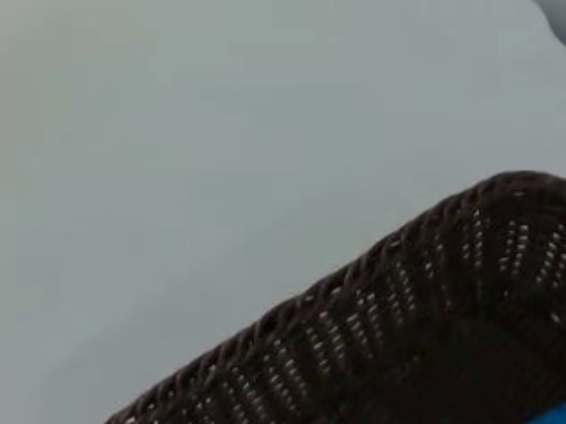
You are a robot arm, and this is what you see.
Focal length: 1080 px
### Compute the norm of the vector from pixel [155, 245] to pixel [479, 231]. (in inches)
About 7.3 inches.

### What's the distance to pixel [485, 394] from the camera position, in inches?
About 21.9 inches.

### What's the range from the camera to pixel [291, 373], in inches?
About 20.8 inches.

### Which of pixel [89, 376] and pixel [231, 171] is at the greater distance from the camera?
Pixel [231, 171].

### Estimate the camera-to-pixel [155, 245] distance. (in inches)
About 24.8 inches.

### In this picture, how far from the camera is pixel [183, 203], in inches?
About 25.6 inches.

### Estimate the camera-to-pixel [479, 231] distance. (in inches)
About 22.5 inches.

